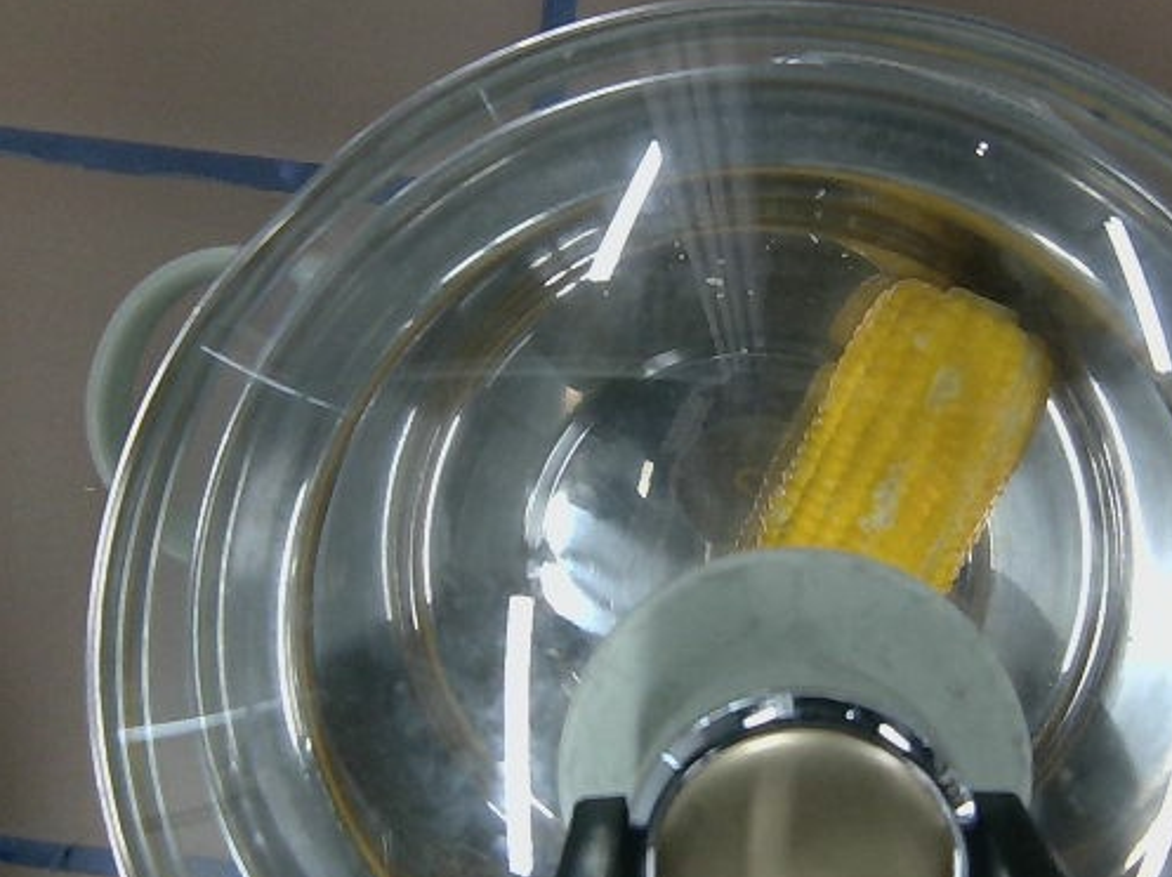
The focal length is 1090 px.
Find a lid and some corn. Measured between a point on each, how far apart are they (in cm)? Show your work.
Lid: pixel (404, 482), depth ≈ 25.6 cm
Corn: pixel (925, 437), depth ≈ 25.7 cm
Gap in the image plane ≈ 12.3 cm
Depth gap = 25.7 − 25.6 = 0.1 cm
Distance = √(gap in the image plane² + depth gap²) = √(12.3² + 0.1²) = 12.3 cm
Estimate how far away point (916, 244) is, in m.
0.240
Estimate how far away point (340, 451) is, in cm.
22.5
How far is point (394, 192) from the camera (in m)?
0.196
